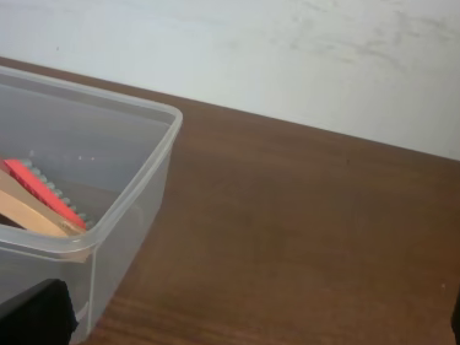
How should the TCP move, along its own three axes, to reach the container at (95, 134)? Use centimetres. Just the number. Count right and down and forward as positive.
[-15.2, 6.4, 26.5]
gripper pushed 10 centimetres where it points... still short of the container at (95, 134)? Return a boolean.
True
